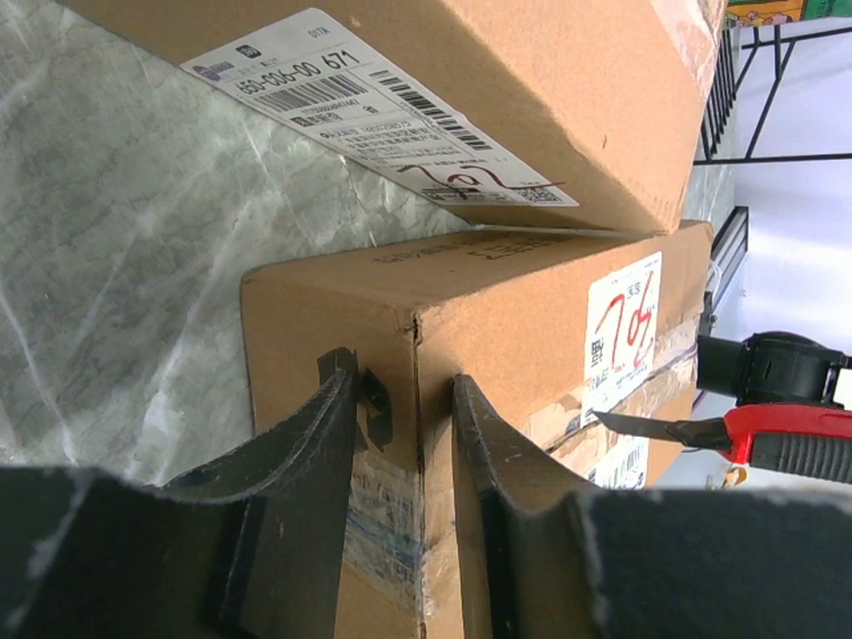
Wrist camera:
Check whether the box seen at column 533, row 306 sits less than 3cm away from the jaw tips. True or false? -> False
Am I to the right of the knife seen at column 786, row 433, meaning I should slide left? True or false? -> False
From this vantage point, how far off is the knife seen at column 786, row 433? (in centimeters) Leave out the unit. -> 17.9
